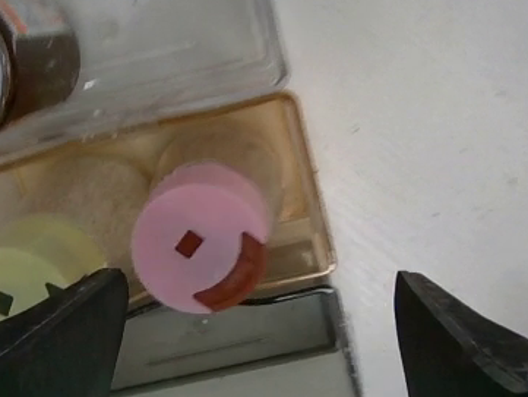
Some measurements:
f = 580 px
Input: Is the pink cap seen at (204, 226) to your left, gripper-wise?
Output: yes
